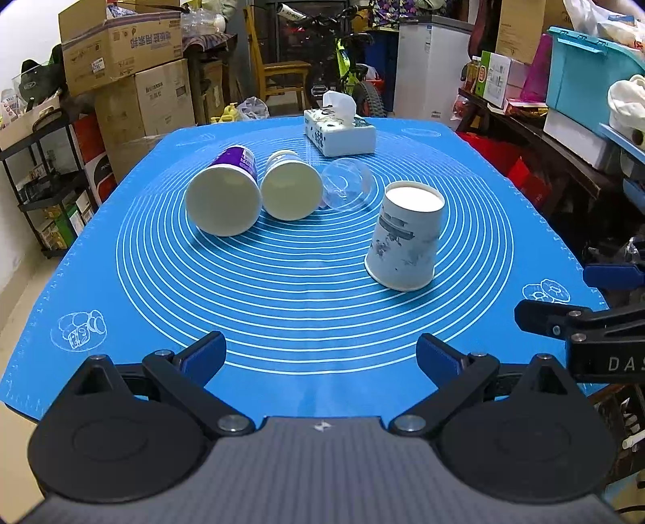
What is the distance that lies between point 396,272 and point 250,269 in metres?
0.133

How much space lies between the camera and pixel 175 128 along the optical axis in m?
1.052

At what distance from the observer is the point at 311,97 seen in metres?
1.739

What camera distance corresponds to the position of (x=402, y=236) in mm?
227

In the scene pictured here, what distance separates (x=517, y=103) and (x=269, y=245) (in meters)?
0.976

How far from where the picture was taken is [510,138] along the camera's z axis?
103.6 centimetres

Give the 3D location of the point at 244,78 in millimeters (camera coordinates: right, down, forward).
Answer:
(-575, -1348, 1851)

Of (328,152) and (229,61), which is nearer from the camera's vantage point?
(328,152)

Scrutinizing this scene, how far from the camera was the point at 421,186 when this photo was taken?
9.52 inches

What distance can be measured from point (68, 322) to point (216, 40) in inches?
60.81

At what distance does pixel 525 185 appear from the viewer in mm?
749

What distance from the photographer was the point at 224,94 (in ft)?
5.232

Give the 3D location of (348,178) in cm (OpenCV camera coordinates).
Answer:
(3.5, -11.7, 40.6)

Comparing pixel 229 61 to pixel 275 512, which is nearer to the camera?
pixel 275 512

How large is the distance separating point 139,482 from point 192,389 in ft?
0.122

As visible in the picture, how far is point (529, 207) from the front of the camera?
37.1cm

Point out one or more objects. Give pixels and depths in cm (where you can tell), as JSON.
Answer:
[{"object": "clear plastic cup", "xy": [347, 183]}, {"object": "black shelf", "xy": [52, 185]}, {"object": "white cup", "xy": [290, 185], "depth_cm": 30.8}, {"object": "cluttered side table", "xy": [537, 139], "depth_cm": 66.2}, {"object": "tissue box", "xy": [340, 135], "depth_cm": 43.7}, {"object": "blue mat", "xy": [306, 290], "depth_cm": 26.0}]

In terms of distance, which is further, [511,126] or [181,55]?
[181,55]
